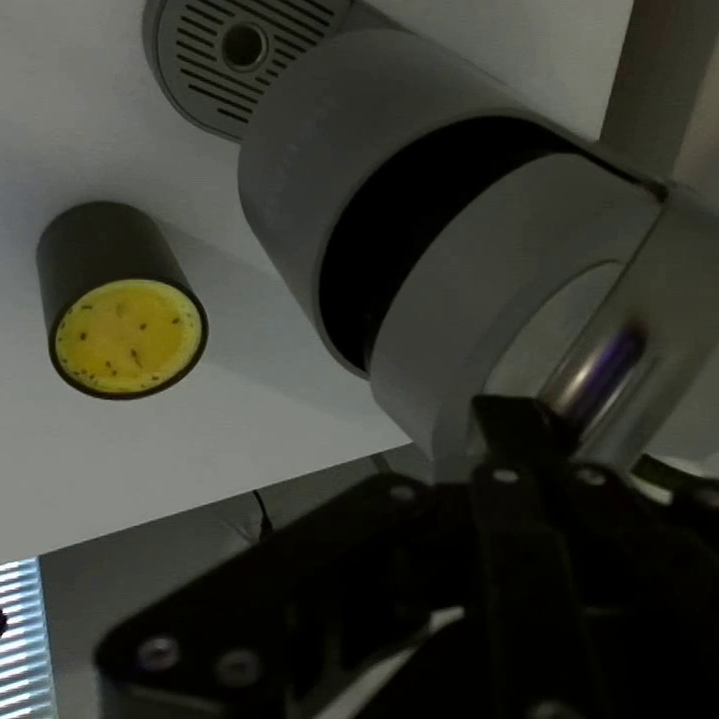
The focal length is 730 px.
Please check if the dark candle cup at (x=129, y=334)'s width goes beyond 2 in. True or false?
True.
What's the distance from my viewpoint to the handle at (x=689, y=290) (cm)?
19.1 cm.
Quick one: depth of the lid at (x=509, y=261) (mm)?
210 mm.
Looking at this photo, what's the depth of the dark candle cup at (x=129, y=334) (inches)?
17.4 in.
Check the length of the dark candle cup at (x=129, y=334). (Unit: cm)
13.1 cm.
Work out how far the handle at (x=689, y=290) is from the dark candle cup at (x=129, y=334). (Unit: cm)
34.0 cm.
